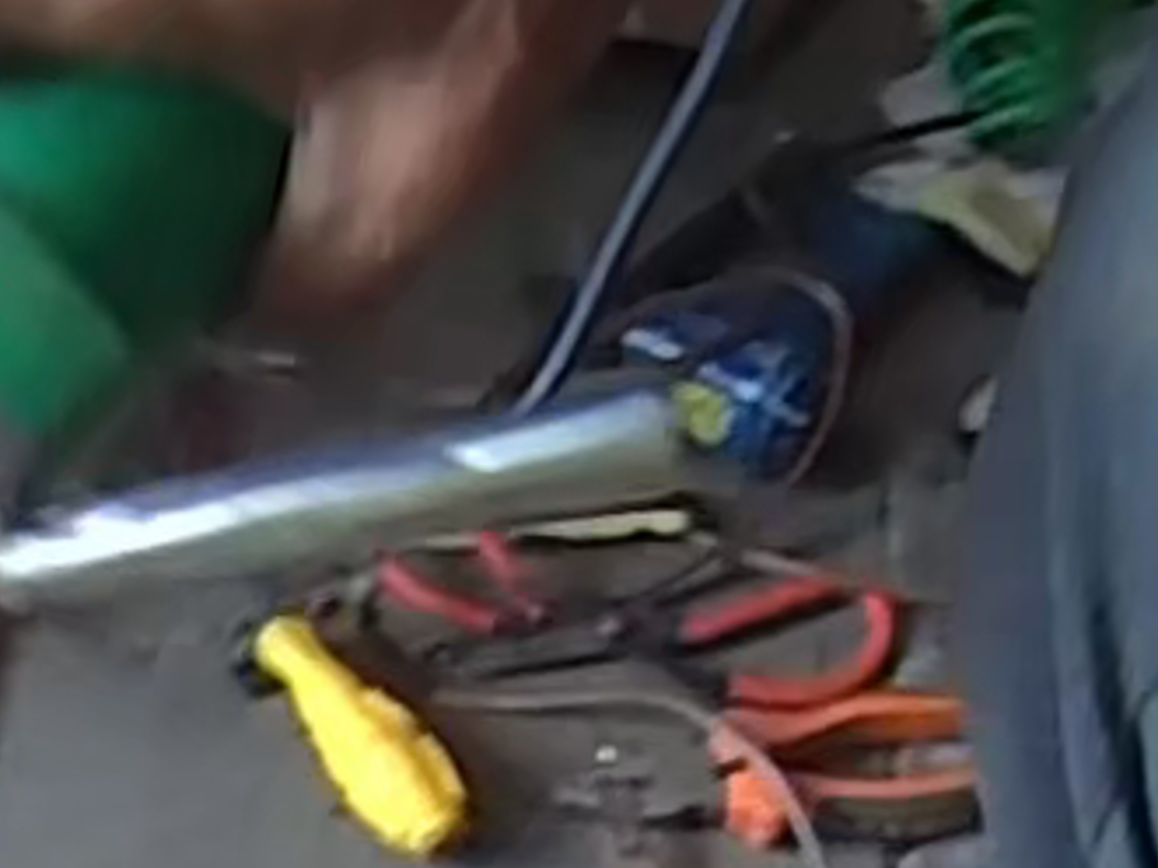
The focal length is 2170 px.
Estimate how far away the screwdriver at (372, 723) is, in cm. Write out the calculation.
Opposite edges: (281, 613), (436, 855)
True span across the view ≈ 10.0 cm
Span in pixels = √((436 - 281)² + (855 - 613)²) = 287 px
Depth = focal length · true span / span in pixels = 2170 · 10.0 / 287 = 75.6 cm
